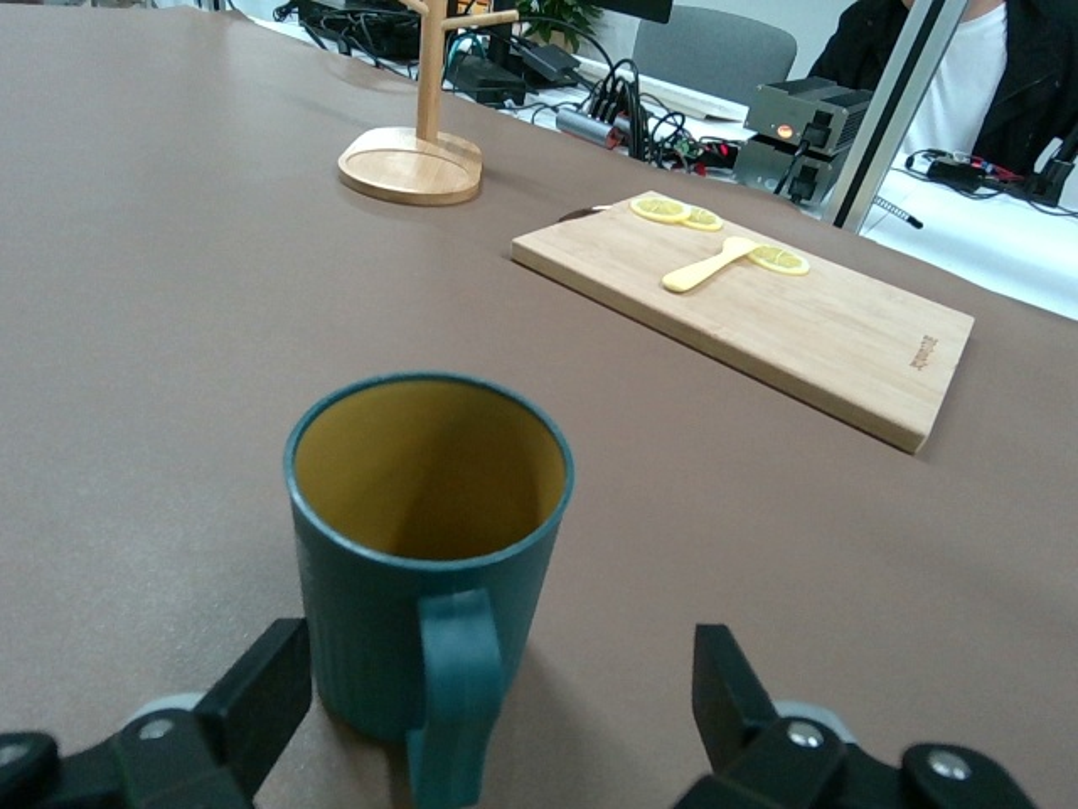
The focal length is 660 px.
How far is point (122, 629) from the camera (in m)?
0.229
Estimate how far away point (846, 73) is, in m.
1.535
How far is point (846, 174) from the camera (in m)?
0.674
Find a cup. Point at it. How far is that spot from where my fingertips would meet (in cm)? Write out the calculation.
Where the fingertips would meet: at (503, 658), depth ≈ 16.4 cm
Cup: at (428, 538), depth ≈ 26.1 cm
Forward = object depth - fingertip depth = 26.1 - 16.4 = 9.7 cm
Right of the fingertips ≈ -3.6 cm
Down from the fingertips ≈ -1.2 cm
Straight-line distance = √(forward² + right² + down²) = √(9.7² + (-3.6)² + (-1.2)²) = 10.4 cm
